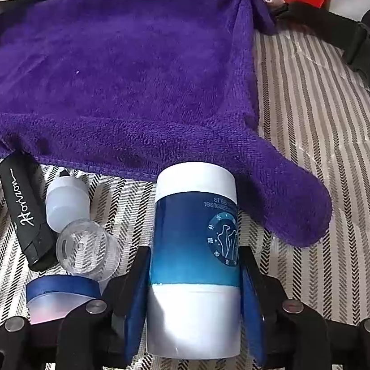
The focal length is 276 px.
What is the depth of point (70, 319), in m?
0.067
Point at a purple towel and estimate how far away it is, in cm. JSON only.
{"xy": [99, 82], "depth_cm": 19.2}
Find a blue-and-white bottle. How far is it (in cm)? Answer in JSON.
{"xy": [196, 261], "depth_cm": 9.1}
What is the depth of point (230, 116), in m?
0.120
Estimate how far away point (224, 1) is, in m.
0.220
